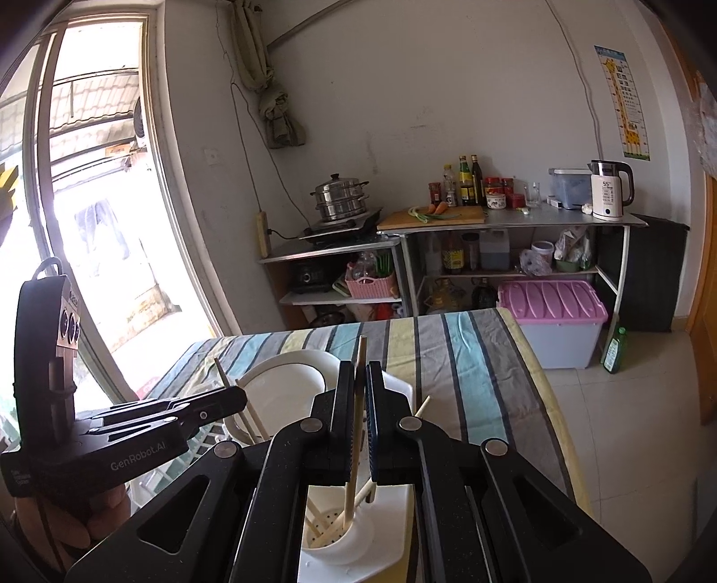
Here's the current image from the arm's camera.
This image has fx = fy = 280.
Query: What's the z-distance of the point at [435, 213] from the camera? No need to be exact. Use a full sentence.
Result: From the lens, the point at [435, 213] is about 1085mm away.
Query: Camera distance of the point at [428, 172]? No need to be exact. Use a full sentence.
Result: The point at [428, 172] sits 1309mm from the camera.
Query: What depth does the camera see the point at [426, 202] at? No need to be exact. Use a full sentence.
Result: The point at [426, 202] appears at a camera distance of 1379mm.
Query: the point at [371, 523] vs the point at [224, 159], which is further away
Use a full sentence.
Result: Of the pair the point at [371, 523] and the point at [224, 159], the one farther out is the point at [224, 159].
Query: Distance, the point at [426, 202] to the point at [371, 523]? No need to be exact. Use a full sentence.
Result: The real-world distance between the point at [426, 202] and the point at [371, 523] is approximately 1441mm.
